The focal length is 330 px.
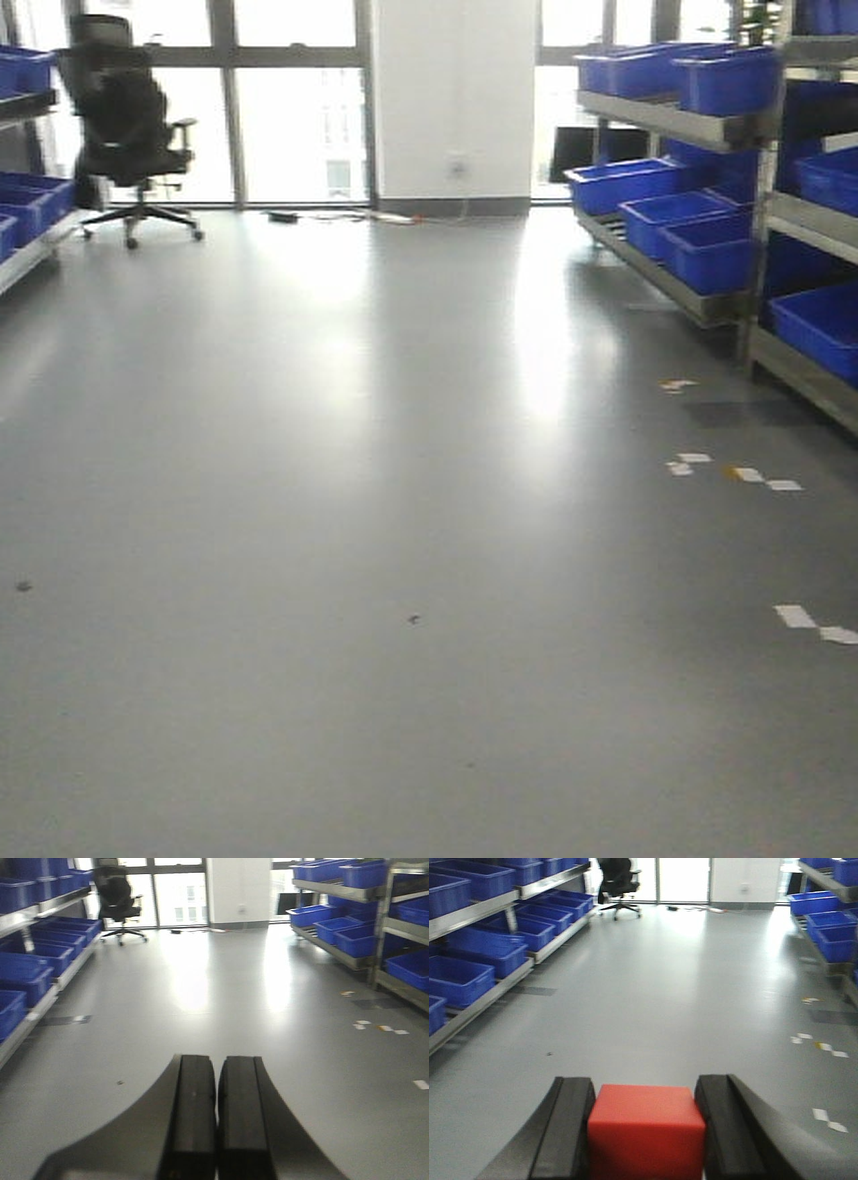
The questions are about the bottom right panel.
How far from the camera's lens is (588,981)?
2759mm

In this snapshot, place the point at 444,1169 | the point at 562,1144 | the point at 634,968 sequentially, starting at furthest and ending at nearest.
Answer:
1. the point at 634,968
2. the point at 444,1169
3. the point at 562,1144

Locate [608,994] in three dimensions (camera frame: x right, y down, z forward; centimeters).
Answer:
(-25.4, -10.1, 252.6)

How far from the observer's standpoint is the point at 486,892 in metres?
2.047

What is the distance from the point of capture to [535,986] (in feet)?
8.876

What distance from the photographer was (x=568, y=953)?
11.090 feet

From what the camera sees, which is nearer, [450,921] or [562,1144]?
[562,1144]

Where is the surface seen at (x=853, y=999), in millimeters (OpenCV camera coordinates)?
(1344, -59, 2140)

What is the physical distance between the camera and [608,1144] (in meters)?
0.098

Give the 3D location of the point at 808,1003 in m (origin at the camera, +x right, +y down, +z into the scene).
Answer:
(1.134, -0.031, 2.291)

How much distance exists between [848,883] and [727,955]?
1.154 metres

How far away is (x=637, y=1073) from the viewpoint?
1.730m

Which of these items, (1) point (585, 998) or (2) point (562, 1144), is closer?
(2) point (562, 1144)

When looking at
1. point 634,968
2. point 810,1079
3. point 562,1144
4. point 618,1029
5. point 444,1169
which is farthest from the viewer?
point 634,968

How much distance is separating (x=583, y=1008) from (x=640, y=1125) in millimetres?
2294

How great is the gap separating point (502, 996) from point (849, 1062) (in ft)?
7.636

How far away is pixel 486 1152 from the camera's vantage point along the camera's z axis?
4.414ft

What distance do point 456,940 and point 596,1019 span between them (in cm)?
105.0

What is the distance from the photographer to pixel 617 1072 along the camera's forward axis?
1745mm

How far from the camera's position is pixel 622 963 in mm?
3089

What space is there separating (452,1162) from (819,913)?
307.3 centimetres

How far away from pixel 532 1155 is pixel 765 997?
249.6cm

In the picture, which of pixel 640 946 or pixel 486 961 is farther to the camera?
pixel 640 946
